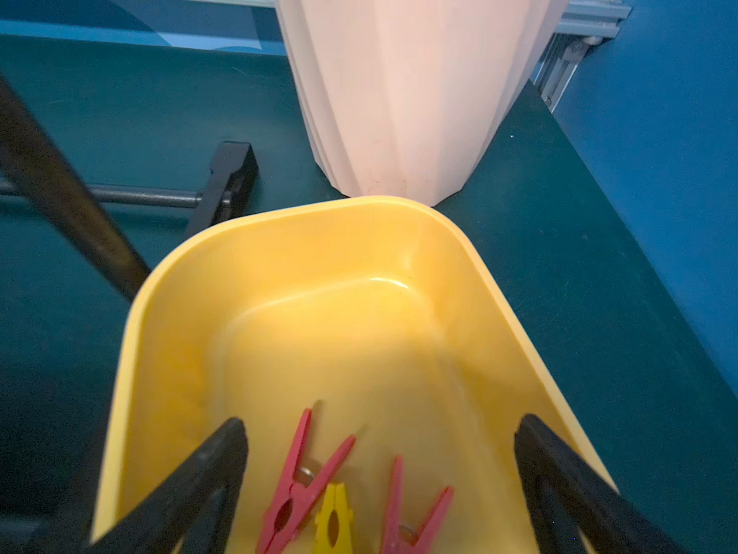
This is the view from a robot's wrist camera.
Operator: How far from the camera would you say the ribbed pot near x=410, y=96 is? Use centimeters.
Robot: 16.8 cm
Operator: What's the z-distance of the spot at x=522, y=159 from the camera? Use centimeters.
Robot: 32.8 cm
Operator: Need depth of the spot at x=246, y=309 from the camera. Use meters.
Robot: 0.194 m
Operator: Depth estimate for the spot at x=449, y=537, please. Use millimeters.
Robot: 144 mm
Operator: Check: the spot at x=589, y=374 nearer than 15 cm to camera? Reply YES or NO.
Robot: NO
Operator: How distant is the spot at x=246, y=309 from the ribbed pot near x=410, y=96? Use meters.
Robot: 0.151 m
